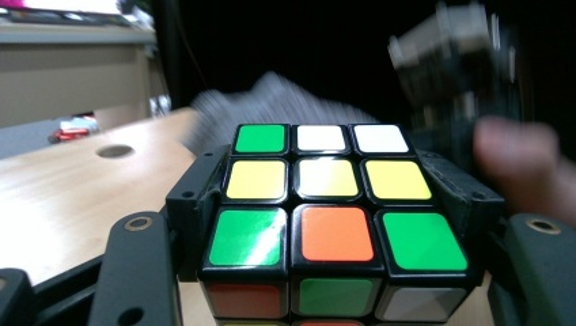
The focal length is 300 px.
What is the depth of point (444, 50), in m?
0.17
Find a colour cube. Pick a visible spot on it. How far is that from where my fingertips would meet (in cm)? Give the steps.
Where the fingertips would meet: pixel (314, 179), depth ≈ 11.2 cm
Colour cube: pixel (334, 250), depth ≈ 6.9 cm
Forward = object depth - fingertip depth = 6.9 - 11.2 = -4.3 cm
Right of the fingertips ≈ 0.1 cm
Down from the fingertips ≈ 1.4 cm
Straight-line distance = √(forward² + right² + down²) = √((-4.3)² + 0.1² + 1.4²) = 4.5 cm
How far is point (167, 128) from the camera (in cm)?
55.8
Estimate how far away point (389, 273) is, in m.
0.07
